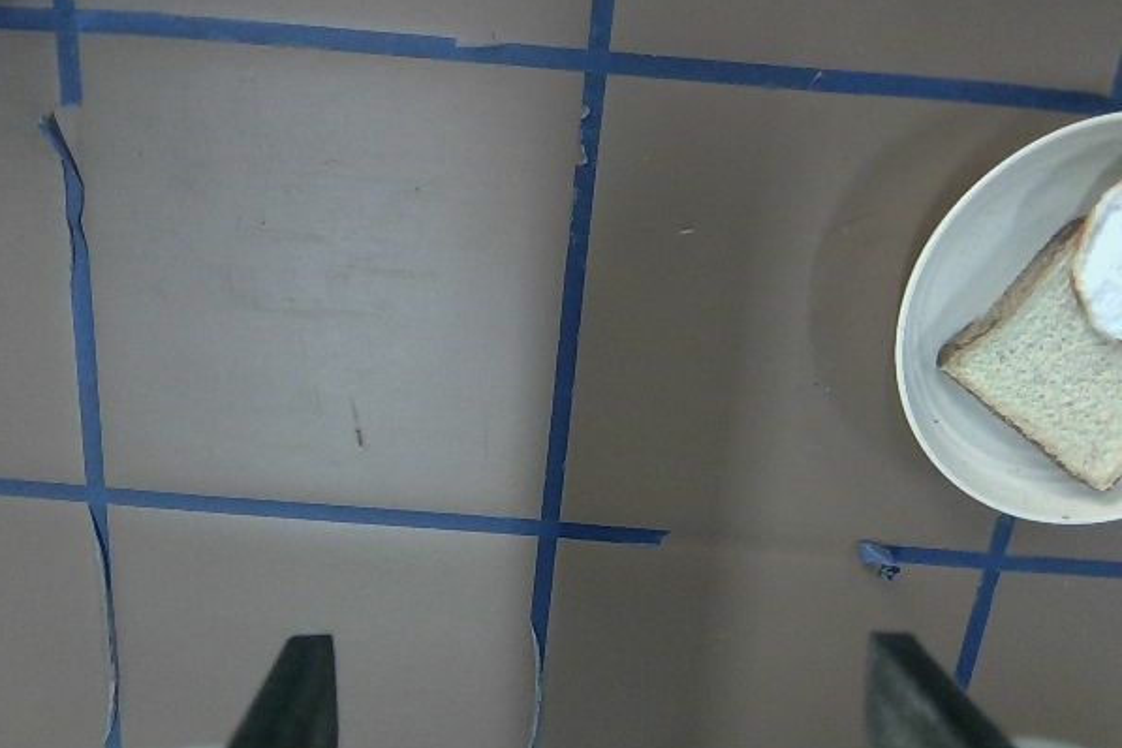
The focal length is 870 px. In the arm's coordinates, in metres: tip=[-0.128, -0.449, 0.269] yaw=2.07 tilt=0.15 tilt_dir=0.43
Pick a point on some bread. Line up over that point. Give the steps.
Bread: at (1032, 358)
Going straight down, the gripper lands at: (559, 314)
Error right in the image ≈ 0.223 m
Error up in the image ≈ -0.021 m
Image right, in the arm's axes = (cos(yaw), sin(yaw)) = (cos(2.07), sin(2.07)) = (-0.479, 0.878)
Image up, in the arm's axes = (-sin(yaw), cos(yaw)) = (-0.878, -0.479)
Move = error right × image right + error up × image up = 0.223 × (-0.479, 0.878) + (-0.021) × (-0.878, -0.479) = (-0.088, 0.206) m
Target = tip + move = (-0.128, -0.449) + (-0.088, 0.206) = (-0.216, -0.243) m
Distance to move = √((-0.088)² + 0.206²) = 0.224 m
Lined up to begin with (within 0.02 m)? 0.224 ≥ 0.02, so no
